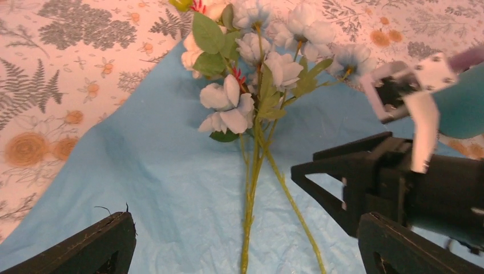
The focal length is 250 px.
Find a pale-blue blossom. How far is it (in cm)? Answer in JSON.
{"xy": [306, 31], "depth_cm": 30.2}
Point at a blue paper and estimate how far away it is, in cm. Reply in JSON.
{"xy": [146, 164], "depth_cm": 29.0}
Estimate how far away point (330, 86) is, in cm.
39.4
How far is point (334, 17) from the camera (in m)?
0.458
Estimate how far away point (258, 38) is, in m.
0.321
